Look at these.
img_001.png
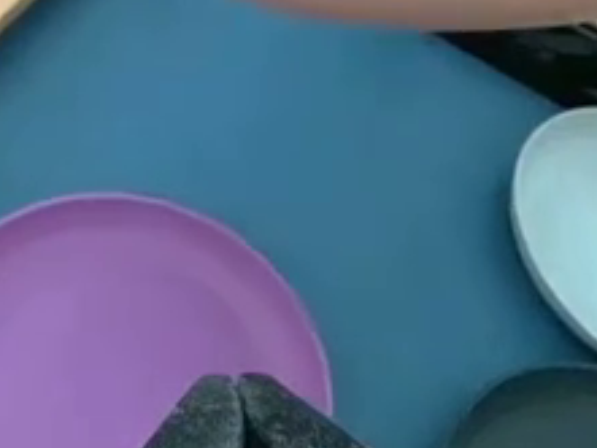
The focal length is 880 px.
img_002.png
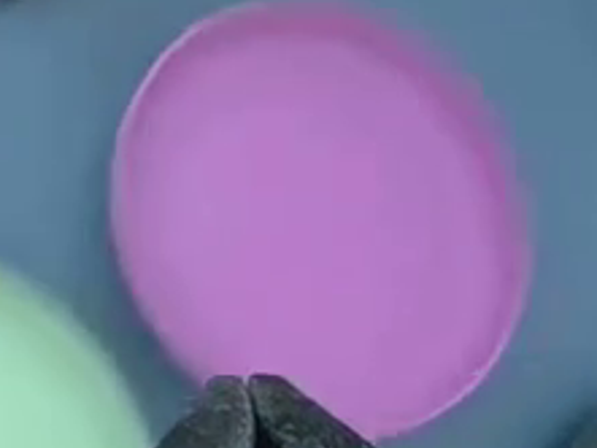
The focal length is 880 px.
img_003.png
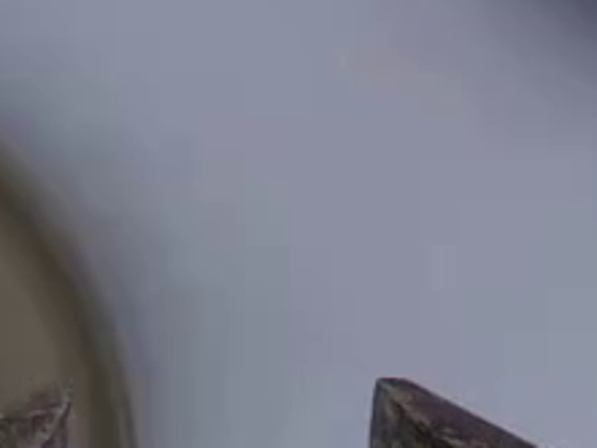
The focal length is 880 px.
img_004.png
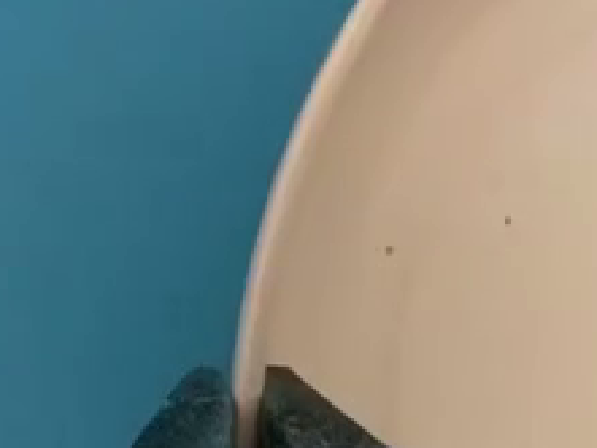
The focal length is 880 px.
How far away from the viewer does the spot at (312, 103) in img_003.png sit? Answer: Maybe 20.1 cm.
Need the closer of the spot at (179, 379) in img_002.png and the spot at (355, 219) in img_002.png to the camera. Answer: The spot at (179, 379) in img_002.png is closer.
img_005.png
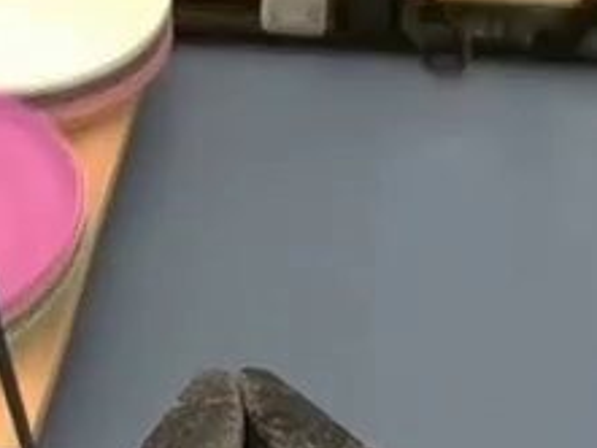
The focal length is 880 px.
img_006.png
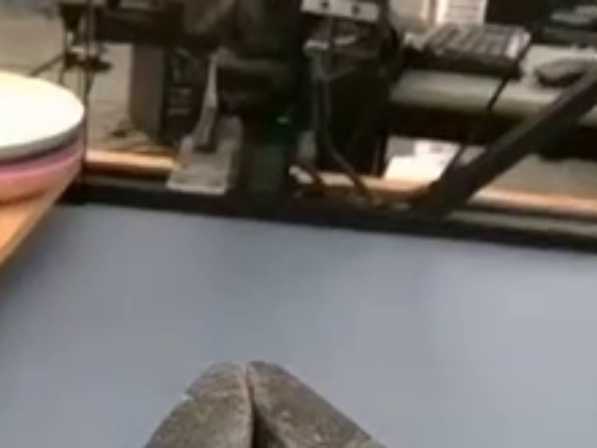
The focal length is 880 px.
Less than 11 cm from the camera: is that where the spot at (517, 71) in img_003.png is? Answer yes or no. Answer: No
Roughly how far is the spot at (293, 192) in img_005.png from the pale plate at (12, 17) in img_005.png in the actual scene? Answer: About 21.0 cm.
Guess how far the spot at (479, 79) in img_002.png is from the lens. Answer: That's 46.2 cm.
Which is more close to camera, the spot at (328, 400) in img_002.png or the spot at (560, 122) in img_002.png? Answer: the spot at (328, 400) in img_002.png
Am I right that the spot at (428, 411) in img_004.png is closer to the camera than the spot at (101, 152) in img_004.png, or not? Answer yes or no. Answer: Yes
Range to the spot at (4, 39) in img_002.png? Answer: Its depth is about 35.7 cm.
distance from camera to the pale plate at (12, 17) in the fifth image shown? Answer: The camera is 53.6 cm from the pale plate at (12, 17) in the fifth image shown.
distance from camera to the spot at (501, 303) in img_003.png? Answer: Estimated at 20.6 cm.
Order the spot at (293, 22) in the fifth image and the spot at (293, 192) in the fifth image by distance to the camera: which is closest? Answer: Looks like the spot at (293, 192) in the fifth image.
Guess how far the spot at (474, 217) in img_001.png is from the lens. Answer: Roughly 54.2 cm from the viewpoint.
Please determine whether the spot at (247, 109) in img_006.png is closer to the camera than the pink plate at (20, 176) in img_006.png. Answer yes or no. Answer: No
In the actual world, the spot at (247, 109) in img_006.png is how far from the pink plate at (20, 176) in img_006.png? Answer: My estimate is 23.8 cm.
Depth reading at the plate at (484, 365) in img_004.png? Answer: Its depth is about 13.8 cm.
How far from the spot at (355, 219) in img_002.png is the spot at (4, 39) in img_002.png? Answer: roughly 17.3 cm
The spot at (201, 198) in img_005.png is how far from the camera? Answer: It's about 56.3 cm away.
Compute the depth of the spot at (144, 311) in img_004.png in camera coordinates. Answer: 19.2 cm or so.
